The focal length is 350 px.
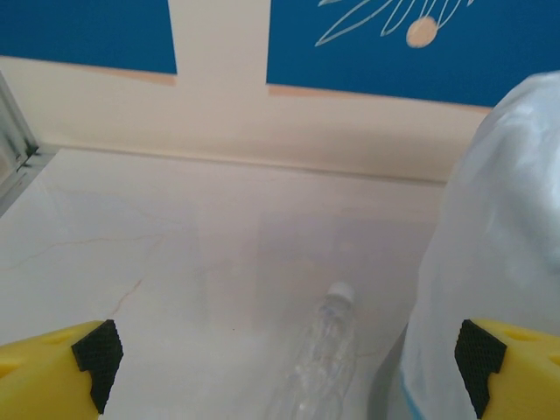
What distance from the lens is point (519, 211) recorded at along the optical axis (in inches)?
4.51

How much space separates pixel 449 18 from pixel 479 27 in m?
0.040

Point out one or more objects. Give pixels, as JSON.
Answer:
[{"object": "clear white-capped bottle", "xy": [329, 346]}]

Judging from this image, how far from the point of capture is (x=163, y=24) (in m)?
0.430

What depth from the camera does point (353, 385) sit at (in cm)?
32.9

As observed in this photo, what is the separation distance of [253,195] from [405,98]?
10.10 inches

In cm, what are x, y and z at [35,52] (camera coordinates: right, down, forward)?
(-33.3, -21.4, 46.3)

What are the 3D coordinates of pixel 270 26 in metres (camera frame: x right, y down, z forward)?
(-0.012, -0.228, 0.427)

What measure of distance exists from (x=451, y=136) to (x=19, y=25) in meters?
0.615

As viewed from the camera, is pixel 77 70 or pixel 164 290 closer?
pixel 164 290

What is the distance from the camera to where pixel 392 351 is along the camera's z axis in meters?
0.354

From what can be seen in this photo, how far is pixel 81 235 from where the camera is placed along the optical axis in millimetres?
425

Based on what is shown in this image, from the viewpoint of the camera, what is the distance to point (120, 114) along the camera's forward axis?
1.716 feet

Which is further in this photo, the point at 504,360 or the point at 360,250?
the point at 360,250

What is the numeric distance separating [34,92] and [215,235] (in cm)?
35.4

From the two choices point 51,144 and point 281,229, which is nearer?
point 281,229

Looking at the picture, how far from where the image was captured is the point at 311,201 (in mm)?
504

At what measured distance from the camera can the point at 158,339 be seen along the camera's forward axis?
0.344m
